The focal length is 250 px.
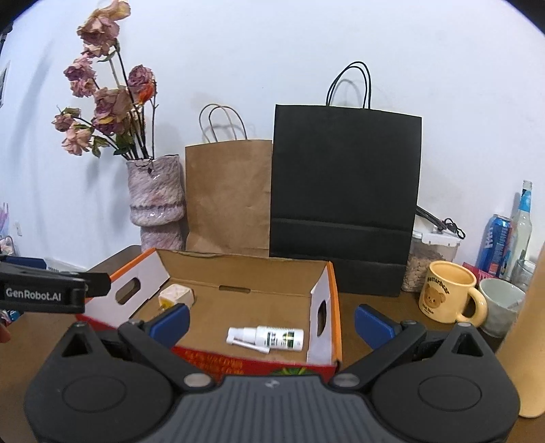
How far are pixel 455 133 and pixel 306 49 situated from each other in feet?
1.242

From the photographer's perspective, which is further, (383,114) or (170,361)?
(383,114)

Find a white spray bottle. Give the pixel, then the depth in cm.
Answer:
(267, 338), 31.0 cm

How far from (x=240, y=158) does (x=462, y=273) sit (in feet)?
1.622

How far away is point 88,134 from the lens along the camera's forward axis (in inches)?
15.80

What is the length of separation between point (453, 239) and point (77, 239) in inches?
46.79

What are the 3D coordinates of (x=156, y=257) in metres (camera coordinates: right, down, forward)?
(-0.230, 0.023, 0.460)

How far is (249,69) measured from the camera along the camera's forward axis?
468 mm

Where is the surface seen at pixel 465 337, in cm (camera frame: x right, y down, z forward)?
(7.2, 3.4, 7.0)

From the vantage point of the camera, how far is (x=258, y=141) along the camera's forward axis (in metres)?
0.478

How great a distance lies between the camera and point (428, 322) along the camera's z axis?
363 mm

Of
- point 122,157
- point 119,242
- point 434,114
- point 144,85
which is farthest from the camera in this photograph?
point 119,242

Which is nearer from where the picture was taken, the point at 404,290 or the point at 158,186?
the point at 404,290

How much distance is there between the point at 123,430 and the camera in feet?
0.109

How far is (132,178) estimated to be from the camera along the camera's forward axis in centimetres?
48.1

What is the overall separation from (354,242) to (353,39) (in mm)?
446

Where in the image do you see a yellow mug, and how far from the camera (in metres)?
[446, 292], 0.340 metres

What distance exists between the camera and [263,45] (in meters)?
0.438

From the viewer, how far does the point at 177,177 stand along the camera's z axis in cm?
53.3
